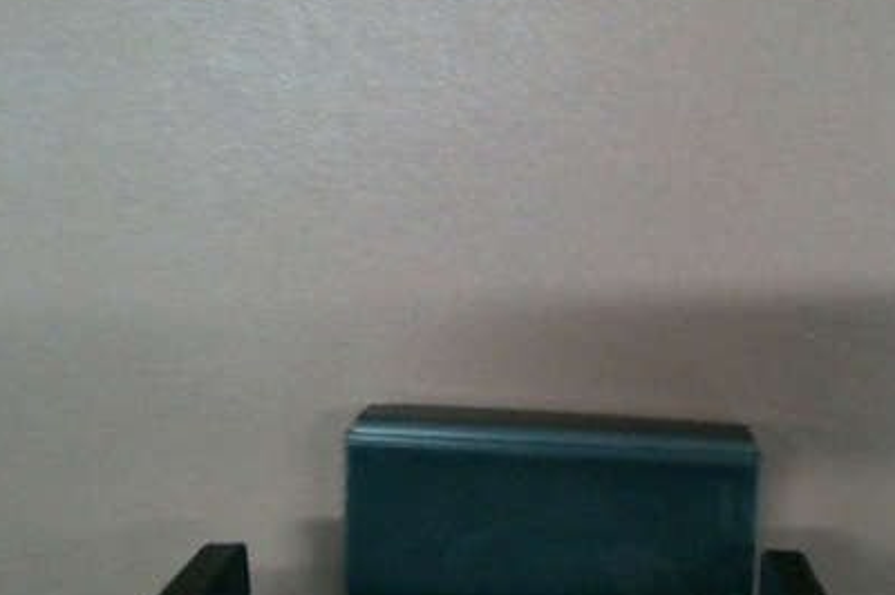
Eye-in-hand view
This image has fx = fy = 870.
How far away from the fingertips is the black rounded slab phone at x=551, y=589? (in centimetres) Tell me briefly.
Approximately 1.2cm.
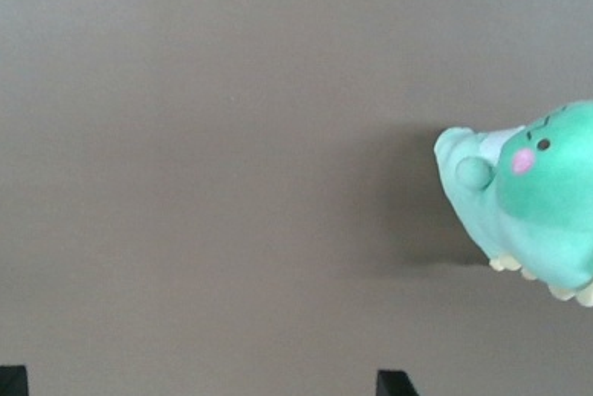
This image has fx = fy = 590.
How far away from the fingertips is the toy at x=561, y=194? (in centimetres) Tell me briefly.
Approximately 29.0cm.
